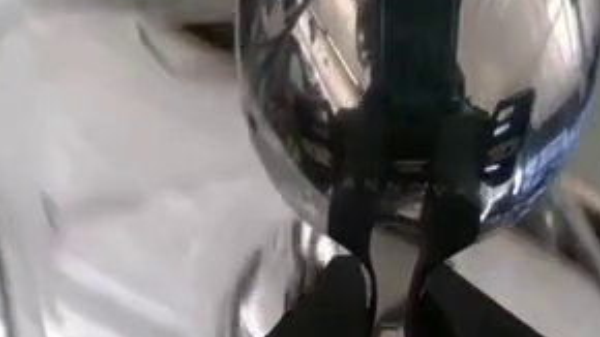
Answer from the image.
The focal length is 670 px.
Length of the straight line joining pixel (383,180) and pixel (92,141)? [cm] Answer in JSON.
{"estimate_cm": 19.8}

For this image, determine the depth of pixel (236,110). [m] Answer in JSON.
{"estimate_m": 0.290}

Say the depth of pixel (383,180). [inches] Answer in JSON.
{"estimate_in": 3.5}

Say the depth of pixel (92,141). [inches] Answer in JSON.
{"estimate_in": 10.4}

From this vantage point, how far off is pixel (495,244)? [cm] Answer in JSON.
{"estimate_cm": 29.1}

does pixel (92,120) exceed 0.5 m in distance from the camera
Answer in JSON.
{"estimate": false}

